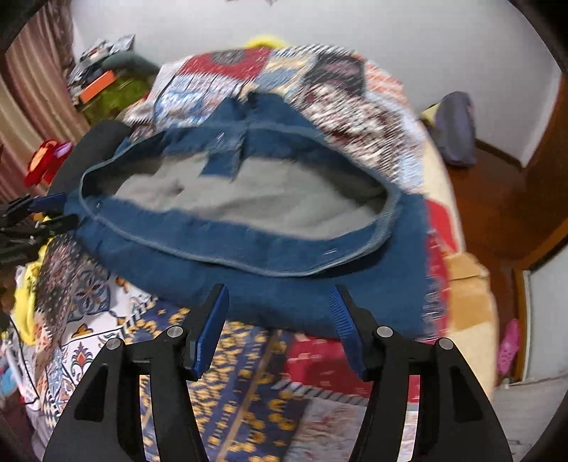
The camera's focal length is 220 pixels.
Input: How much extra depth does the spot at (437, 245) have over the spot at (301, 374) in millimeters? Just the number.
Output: 80
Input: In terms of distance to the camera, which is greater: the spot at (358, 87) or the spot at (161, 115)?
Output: spot at (161, 115)
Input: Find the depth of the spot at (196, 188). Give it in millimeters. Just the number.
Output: 242
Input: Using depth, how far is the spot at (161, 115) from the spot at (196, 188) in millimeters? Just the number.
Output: 396
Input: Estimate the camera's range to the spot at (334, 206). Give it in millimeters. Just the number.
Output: 237
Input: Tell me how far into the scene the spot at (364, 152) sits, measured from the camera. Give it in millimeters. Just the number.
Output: 361
